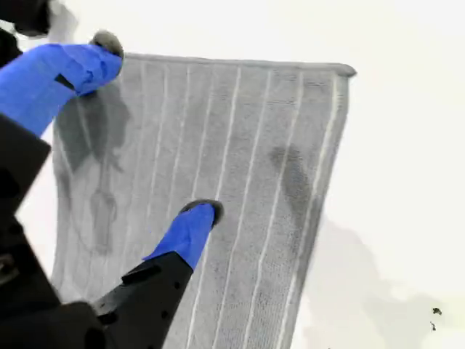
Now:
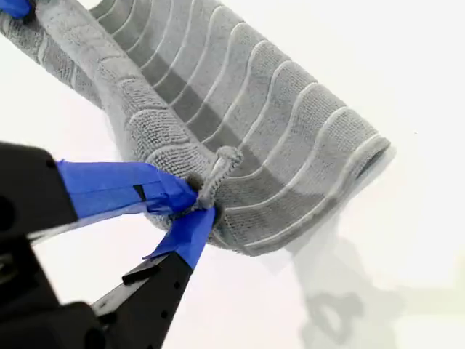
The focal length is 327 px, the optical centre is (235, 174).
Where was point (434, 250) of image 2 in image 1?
out of view
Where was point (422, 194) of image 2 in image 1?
out of view
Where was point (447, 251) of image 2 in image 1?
out of view
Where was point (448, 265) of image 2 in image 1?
out of view
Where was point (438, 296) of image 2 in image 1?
out of view
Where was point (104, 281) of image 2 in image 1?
out of view
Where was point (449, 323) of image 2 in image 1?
out of view
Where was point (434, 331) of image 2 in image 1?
out of view
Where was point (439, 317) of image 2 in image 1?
out of view
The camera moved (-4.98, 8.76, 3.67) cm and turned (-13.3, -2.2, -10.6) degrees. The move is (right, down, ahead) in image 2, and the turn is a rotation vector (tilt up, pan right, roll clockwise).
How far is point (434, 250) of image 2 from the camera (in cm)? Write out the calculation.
Same point in image 1: out of view, so can't triangulate
Depth ≈ 17.8 cm
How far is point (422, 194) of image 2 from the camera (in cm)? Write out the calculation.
Same point in image 1: out of view, so can't triangulate
Depth ≈ 18.0 cm
